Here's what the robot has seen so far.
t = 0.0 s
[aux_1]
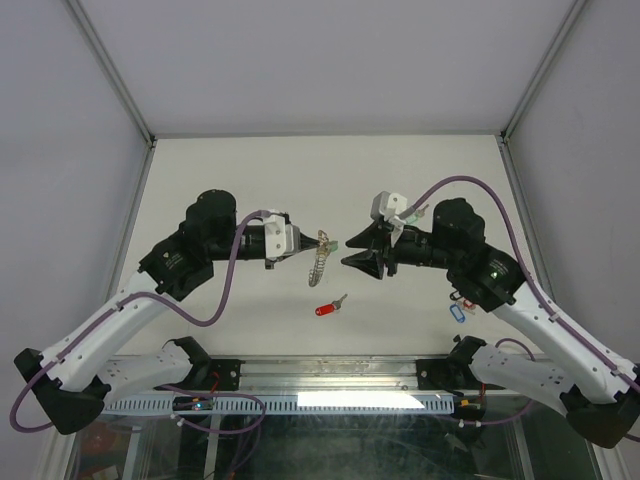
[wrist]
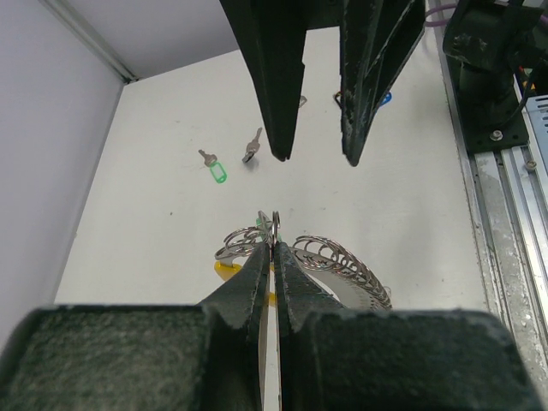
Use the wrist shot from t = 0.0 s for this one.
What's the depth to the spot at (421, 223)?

Around 0.428 meters

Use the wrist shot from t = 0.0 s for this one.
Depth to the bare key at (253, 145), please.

Around 0.590 meters

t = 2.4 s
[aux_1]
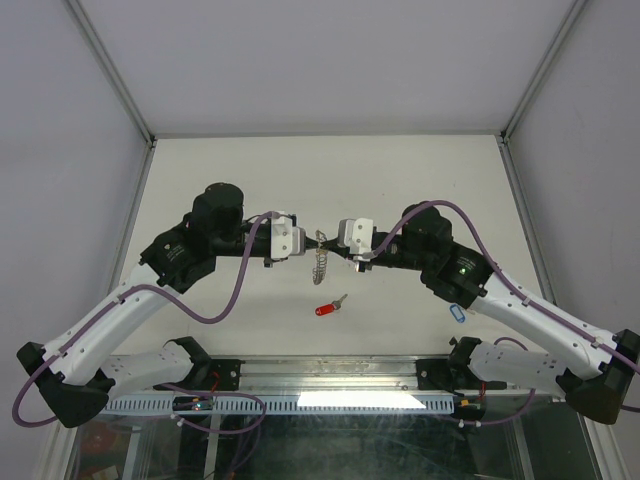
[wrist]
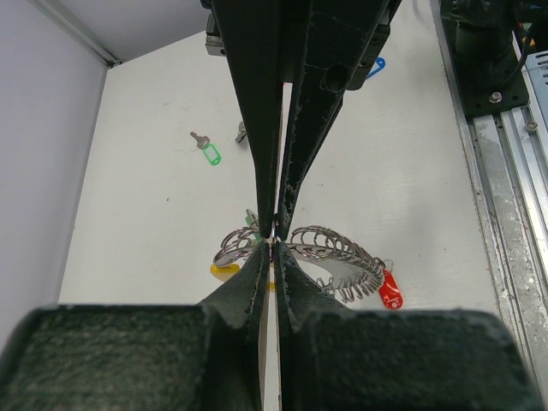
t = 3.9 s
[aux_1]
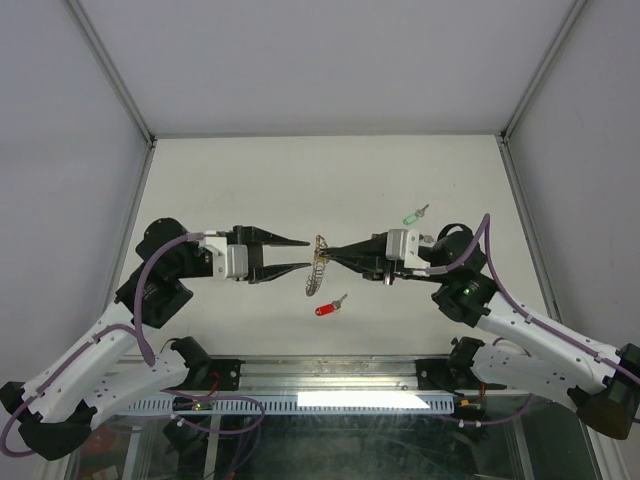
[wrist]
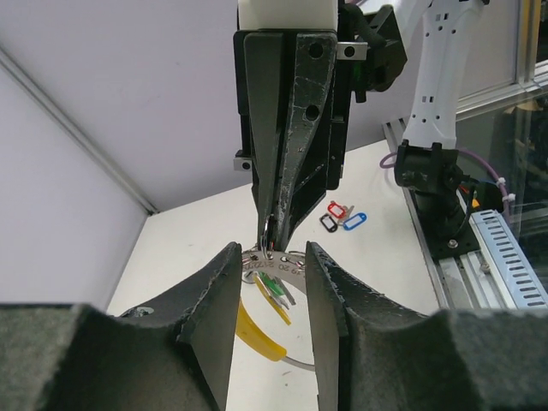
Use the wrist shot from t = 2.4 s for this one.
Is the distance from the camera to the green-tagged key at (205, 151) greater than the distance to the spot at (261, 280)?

Yes

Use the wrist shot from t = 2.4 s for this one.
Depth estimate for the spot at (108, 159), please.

Around 0.698 meters

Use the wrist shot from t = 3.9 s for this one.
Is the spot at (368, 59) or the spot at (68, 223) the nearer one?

The spot at (368, 59)

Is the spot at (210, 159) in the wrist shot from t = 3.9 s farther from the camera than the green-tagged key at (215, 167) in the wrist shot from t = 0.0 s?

Yes

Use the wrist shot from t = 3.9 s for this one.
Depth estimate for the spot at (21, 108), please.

Around 0.754 meters

